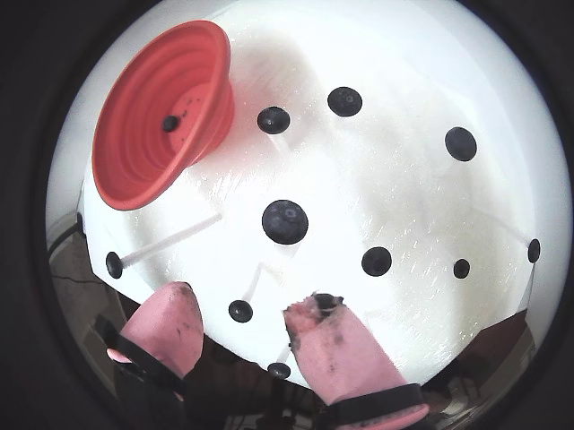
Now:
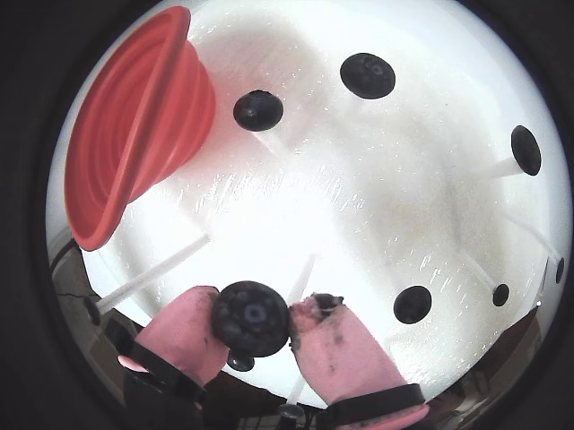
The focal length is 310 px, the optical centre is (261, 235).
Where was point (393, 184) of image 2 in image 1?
[369, 182]
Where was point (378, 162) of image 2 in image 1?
[359, 164]
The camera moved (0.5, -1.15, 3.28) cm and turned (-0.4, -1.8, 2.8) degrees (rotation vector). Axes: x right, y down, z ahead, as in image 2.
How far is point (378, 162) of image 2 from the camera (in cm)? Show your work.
In image 1: (359, 164)
Lens distortion: small
Without the rotation = (359, 164) rotated by (0.4, 1.8, -2.8) degrees = (366, 156)
Parallax in x = 366 - 378 = -12 px
Pixels from centre = 366 - 261 = 105 px
Depth = (focal length * move right - pixels from centre * move ahead) / parallax = (310 * 0.5 - 105 * 3.28) / (-12) = (155 - 344.4) / (-12) = -189.4 / (-12) = 15.8 cm
